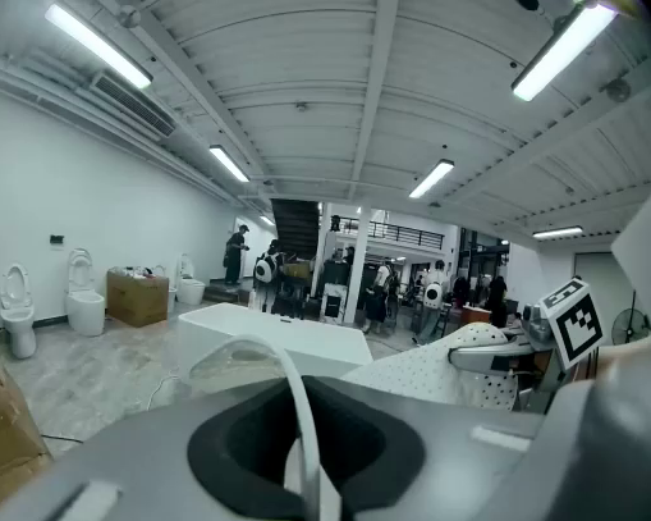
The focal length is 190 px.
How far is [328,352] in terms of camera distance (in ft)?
3.933

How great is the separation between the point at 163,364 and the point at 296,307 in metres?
3.036

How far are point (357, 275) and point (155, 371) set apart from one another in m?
3.932

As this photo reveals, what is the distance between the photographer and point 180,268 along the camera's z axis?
3.403m

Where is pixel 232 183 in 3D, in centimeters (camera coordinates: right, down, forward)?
(-223.0, -194.1, 429.1)

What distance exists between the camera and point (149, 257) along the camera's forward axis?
2623 mm

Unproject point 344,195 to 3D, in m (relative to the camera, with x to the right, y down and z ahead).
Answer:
(0.472, -1.565, 4.593)

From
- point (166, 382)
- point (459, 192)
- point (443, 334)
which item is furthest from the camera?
point (443, 334)

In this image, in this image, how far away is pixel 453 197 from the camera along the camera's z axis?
139.48 inches

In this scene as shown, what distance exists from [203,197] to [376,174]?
3849 mm

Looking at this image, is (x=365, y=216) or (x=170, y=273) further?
(x=365, y=216)

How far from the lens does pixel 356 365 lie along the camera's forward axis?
1.102 m

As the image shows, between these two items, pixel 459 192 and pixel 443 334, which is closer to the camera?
pixel 459 192

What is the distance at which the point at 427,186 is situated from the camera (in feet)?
9.352

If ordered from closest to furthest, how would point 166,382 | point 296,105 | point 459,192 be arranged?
point 166,382 < point 296,105 < point 459,192

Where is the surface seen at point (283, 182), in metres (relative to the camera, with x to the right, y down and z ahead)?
(-0.941, -1.828, 4.297)

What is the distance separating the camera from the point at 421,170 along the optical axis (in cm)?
306.5

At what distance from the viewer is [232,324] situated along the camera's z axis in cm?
135.2

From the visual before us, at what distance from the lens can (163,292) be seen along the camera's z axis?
2207 mm

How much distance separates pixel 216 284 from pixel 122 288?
3.027 metres

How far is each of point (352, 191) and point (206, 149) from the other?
2865 mm

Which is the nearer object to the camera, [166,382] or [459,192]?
[166,382]

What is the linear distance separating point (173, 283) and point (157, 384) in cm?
296.9
